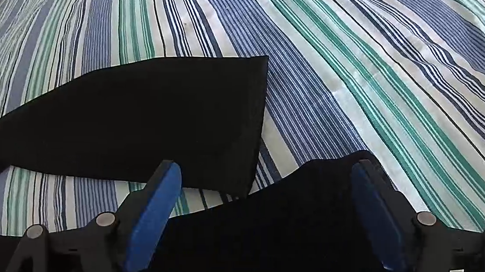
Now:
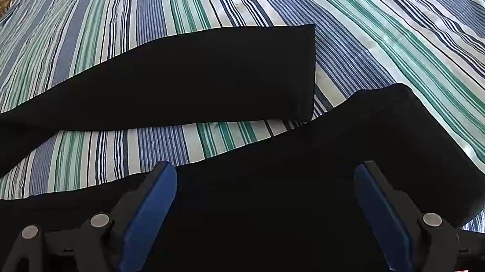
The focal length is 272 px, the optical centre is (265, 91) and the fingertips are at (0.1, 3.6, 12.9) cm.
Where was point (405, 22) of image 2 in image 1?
[383, 51]
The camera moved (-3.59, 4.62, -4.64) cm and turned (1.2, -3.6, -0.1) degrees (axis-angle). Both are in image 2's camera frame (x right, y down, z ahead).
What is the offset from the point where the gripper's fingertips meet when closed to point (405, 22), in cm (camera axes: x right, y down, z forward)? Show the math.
In image 1: (383, 51)
Lens distortion: too large to triangulate
Depth by eye ≈ 26.5 cm
Right of the camera ≈ 15.6 cm
Down from the camera ≈ -7.7 cm
From the fingertips = (right, down, depth) - fingertips = (15.6, -7.7, 26.5) - (0.1, 3.6, 12.9) = (15.5, -11.3, 13.6) cm
Would closing now pinch that exact spot? no
